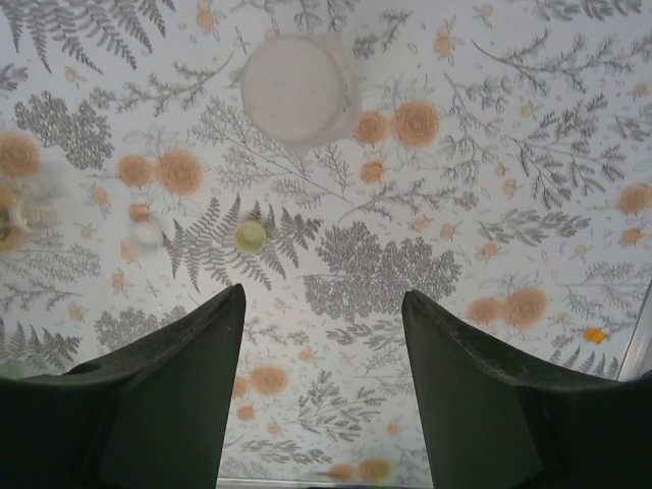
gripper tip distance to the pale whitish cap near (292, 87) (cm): 8
